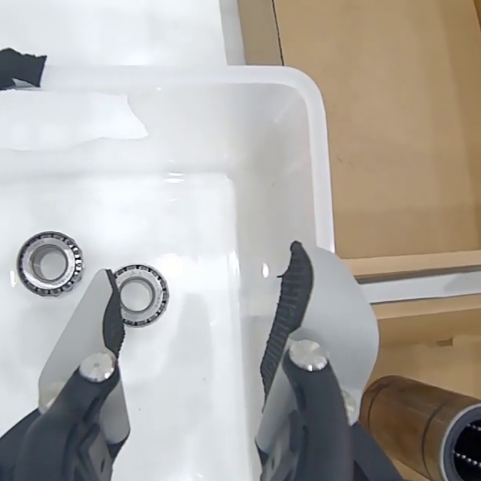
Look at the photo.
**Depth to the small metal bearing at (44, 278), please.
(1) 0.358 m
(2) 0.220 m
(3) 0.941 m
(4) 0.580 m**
(2) 0.220 m

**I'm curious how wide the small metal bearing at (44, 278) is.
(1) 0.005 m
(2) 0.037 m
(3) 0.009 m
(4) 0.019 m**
(2) 0.037 m

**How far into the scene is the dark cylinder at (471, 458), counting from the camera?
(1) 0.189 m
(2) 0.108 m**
(1) 0.189 m

